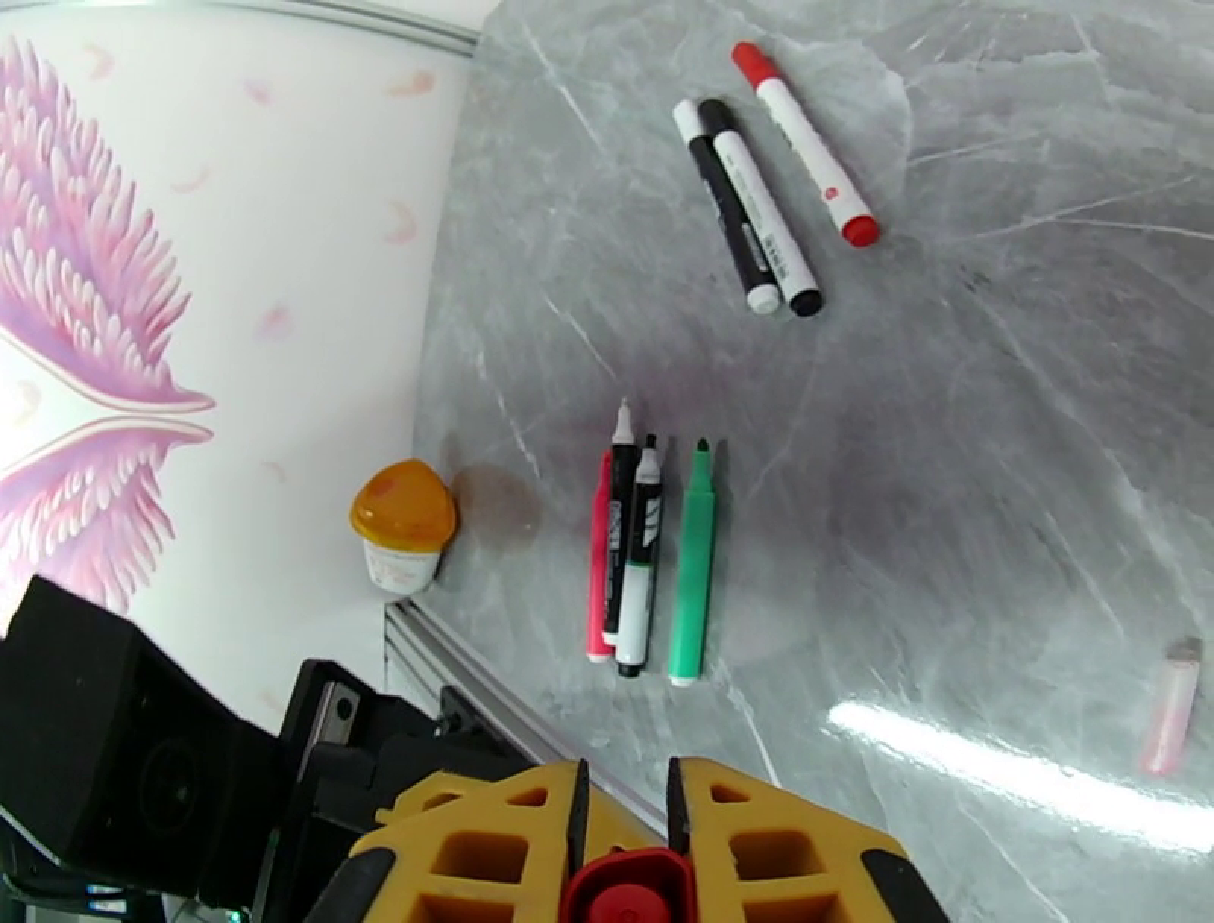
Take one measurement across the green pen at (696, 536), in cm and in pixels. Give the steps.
Actual span ≈ 12.2 cm
Endpoints: (684, 686), (705, 441)
Span in pixels = √((705 - 684)² + (686 - 441)²) = 246 px
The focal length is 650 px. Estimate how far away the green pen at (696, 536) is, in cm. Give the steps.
Depth = focal length × actual span / span in pixels = 650 × 12.2 / 246 = 32.2 cm
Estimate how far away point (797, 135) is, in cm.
25.5
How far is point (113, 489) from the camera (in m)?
0.538
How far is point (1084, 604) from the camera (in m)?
0.168
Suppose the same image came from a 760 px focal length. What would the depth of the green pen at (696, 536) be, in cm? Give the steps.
Depth = focal length × actual span / span in pixels = 760 × 12.2 / 246 = 37.7 cm
